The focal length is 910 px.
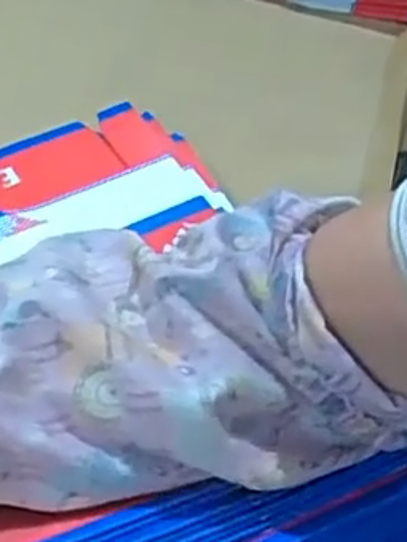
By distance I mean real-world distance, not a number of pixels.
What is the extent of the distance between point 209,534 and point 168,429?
0.04m

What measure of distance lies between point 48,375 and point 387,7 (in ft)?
1.63

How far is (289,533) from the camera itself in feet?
1.12

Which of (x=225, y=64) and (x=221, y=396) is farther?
(x=225, y=64)

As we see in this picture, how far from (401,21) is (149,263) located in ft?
1.49

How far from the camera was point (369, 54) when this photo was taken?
0.76 m

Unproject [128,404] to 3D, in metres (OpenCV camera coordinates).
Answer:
(-0.026, 0.047, 0.325)

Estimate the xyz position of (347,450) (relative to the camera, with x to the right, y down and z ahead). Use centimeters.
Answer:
(5.5, 6.8, 35.7)

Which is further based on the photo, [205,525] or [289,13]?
[289,13]

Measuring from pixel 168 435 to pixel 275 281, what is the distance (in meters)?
0.07

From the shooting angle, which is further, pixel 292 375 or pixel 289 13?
pixel 289 13

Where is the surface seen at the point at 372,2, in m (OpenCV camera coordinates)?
(0.135, -0.215, 0.716)

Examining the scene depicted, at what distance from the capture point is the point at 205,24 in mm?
784

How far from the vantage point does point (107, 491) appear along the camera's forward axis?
0.33m

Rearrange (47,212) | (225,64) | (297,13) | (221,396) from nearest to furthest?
(221,396)
(47,212)
(297,13)
(225,64)

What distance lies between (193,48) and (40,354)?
0.53 meters

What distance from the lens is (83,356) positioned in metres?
0.33

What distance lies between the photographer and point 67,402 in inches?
13.13

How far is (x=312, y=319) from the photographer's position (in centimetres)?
32.0

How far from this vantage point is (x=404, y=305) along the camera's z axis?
0.30 m

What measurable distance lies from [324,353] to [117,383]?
74mm

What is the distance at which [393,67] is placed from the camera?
756 mm

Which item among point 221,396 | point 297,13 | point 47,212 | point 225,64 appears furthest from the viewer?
point 225,64
